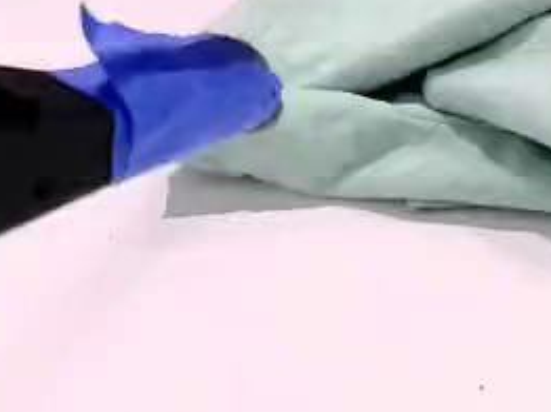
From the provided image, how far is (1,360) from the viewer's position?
19.8cm

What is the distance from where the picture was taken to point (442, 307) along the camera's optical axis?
5.75 inches

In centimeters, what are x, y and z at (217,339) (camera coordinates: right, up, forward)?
(-1.0, -2.5, 16.8)

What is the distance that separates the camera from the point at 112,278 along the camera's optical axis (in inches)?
8.20

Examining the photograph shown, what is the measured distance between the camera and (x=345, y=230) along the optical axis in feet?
0.591

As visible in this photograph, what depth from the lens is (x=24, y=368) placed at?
19.1cm

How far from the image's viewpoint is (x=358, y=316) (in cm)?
15.4

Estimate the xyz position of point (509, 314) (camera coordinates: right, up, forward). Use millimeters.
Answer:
(35, -18, 137)

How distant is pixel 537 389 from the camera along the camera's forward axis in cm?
12.2

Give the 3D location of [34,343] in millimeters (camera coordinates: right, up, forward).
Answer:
(-48, -30, 198)

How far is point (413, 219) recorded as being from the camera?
171 millimetres

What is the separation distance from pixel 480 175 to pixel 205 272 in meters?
0.065

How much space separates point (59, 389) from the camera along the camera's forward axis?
178mm
